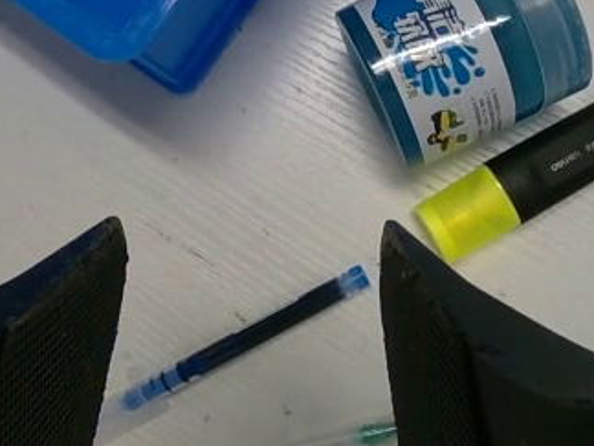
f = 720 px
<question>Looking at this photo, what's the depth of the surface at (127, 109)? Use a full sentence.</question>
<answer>Relative to the camera, the surface at (127, 109) sits at a depth of 307mm.</answer>
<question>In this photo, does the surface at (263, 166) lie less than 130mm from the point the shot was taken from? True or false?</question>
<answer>False.</answer>
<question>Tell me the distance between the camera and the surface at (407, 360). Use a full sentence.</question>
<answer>In this image, the depth of the surface at (407, 360) is roughly 117mm.</answer>
